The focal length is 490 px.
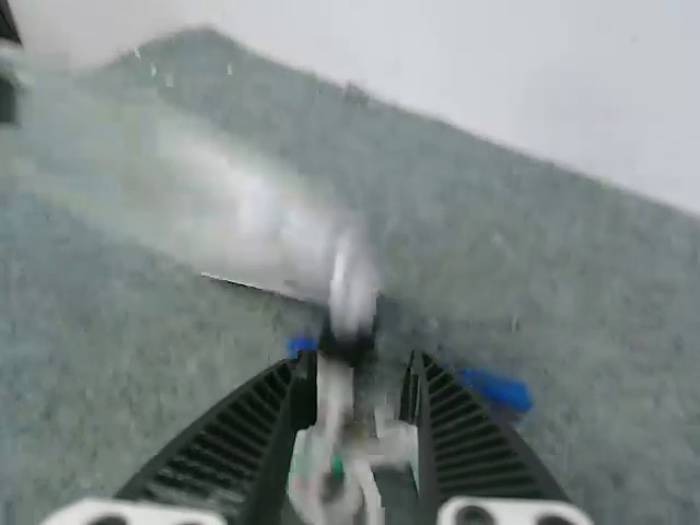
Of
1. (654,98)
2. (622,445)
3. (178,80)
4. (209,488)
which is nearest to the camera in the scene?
(209,488)

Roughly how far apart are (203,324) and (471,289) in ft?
0.578

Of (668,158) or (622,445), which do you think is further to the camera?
(668,158)

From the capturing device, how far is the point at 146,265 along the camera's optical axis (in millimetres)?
350

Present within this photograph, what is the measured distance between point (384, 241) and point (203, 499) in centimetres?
29.2

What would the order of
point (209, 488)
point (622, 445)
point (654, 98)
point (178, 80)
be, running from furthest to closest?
point (178, 80) → point (654, 98) → point (622, 445) → point (209, 488)

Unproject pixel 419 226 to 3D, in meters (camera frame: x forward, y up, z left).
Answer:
(0.370, 0.027, -0.045)

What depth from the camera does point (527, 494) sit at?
7.9 centimetres

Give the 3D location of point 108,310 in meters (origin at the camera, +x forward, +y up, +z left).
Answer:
(0.326, -0.031, 0.165)

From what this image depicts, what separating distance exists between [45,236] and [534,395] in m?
0.360

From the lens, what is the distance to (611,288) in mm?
323

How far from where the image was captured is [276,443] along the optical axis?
9.7cm

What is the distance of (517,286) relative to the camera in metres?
0.328

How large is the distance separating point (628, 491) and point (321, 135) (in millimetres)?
351

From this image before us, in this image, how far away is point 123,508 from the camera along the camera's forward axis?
7.1 cm

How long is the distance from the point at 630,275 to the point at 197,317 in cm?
28.8

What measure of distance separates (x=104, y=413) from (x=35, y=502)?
52 mm

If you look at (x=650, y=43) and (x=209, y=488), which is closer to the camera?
(x=209, y=488)

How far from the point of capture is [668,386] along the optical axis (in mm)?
274

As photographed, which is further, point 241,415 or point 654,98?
point 654,98

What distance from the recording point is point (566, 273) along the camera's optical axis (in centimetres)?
33.3

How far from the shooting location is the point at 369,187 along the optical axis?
1.313 feet

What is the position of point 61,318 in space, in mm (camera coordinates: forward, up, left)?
(324, -36, 195)
